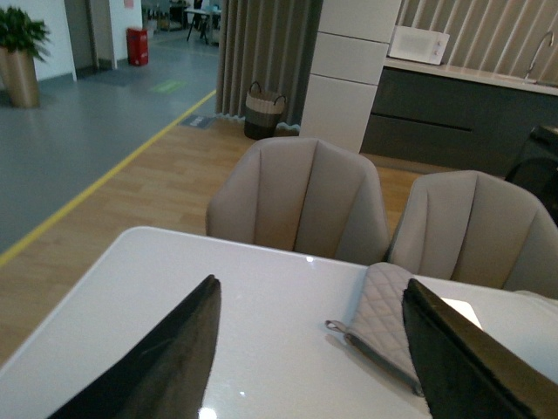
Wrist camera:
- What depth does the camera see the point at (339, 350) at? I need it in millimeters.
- That's 560 mm.
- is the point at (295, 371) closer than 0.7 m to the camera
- Yes.
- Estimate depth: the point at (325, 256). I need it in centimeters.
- That's 93.2 cm.
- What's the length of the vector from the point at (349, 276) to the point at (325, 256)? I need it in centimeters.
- Approximately 20.5 cm.
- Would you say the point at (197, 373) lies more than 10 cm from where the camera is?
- No.
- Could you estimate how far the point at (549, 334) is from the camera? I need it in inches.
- Its depth is about 25.8 in.
